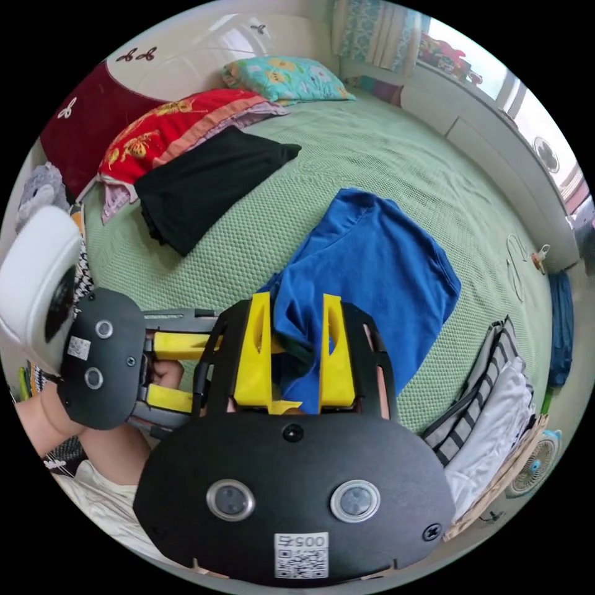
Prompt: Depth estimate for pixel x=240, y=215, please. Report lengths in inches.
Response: About 8.8 in from the camera.

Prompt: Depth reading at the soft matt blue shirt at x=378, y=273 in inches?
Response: Estimated at 7.6 in.

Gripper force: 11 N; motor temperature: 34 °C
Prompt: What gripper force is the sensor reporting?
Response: The gripper force is 11 N.

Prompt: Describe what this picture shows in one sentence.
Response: A fisheye view shows black grippers with yellow fingers over a bed with a green cover, where clothes and pillows are laid out.

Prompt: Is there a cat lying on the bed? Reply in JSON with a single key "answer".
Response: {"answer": "no"}

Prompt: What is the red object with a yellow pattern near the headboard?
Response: A pillow

